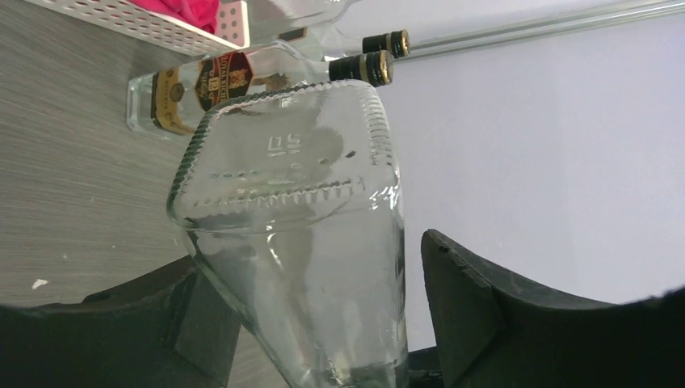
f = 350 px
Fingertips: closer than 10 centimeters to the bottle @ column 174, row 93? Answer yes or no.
no
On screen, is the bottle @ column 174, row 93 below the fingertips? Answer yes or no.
no
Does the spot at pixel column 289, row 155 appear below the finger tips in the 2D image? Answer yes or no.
no
